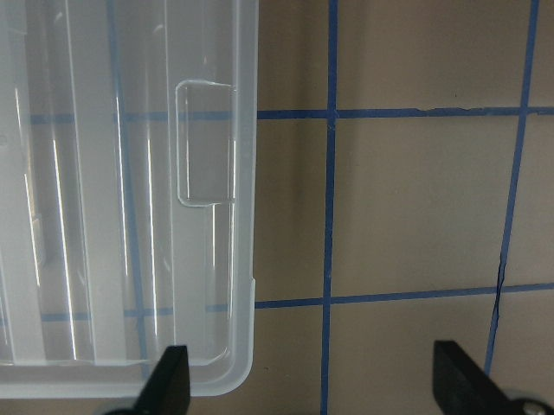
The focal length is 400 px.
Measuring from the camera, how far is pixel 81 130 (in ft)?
1.445

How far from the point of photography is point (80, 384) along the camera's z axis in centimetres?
33.1

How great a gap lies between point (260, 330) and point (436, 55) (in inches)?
15.80

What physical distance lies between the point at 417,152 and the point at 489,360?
331 millimetres

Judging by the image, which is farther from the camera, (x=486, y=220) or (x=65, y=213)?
(x=486, y=220)

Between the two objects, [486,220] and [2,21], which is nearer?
[2,21]

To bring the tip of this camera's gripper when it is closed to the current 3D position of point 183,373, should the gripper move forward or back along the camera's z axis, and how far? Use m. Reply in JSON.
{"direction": "back", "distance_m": 0.022}

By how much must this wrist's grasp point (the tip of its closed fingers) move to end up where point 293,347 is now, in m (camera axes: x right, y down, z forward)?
(0.005, 0.131, 0.377)

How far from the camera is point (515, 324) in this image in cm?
56.6

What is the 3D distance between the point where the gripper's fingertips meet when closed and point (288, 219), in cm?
33.5

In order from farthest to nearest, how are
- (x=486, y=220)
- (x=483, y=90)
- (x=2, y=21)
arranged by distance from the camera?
(x=486, y=220), (x=483, y=90), (x=2, y=21)

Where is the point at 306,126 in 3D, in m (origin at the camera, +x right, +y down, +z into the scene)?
(0.029, -0.091, 0.466)

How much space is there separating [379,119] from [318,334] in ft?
0.949

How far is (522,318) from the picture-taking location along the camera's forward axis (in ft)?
1.854

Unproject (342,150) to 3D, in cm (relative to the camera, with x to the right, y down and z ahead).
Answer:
(7.2, -6.5, 47.7)

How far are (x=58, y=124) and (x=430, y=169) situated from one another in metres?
0.434

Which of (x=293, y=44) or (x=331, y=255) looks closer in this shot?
(x=293, y=44)

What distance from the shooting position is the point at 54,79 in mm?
424

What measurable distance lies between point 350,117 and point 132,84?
246 mm

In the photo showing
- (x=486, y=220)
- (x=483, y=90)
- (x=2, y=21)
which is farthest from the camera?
(x=486, y=220)

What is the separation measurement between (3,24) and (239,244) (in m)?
0.347

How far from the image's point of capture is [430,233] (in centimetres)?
51.6

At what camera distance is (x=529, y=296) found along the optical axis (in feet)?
1.828

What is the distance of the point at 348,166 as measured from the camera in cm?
48.3

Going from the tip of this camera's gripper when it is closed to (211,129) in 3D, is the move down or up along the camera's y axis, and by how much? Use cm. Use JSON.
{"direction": "up", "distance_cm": 14.6}

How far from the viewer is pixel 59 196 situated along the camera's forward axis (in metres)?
0.455

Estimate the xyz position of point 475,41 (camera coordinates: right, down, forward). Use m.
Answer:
(0.224, -0.189, 0.462)
